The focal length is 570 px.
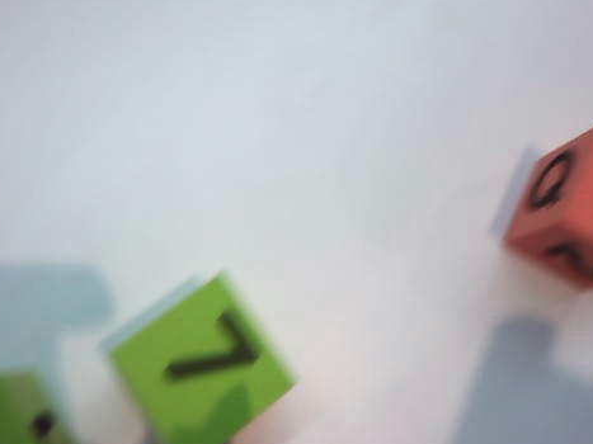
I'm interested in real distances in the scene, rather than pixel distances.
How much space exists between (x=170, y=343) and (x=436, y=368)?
133 mm

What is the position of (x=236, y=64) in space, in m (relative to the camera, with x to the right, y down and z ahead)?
(-0.029, -0.077, 0.285)

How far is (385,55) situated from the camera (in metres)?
0.301

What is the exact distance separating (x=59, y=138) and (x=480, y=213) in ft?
0.673

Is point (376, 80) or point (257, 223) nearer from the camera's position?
point (257, 223)

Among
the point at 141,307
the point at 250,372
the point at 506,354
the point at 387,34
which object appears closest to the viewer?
the point at 250,372

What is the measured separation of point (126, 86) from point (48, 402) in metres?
0.145

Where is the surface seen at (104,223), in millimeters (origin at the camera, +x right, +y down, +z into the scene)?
(-86, 1, 259)

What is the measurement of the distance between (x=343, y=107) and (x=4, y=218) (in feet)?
0.542

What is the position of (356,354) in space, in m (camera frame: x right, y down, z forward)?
(0.028, 0.062, 0.267)

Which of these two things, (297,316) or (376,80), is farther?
(376,80)

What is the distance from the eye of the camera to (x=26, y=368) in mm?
240

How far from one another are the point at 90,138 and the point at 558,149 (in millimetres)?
222

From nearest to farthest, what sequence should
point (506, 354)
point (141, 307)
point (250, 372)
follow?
point (250, 372)
point (141, 307)
point (506, 354)

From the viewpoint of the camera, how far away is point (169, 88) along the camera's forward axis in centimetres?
27.7

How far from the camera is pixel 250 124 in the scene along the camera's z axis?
11.05 inches

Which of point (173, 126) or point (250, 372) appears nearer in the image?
point (250, 372)

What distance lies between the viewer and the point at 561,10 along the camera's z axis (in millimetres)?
325

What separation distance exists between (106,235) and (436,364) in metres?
0.165

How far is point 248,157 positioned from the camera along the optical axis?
0.910 ft

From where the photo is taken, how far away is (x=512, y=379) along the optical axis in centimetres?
27.7

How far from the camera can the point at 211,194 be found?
27.0cm

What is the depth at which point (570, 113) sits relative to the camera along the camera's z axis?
1.030ft
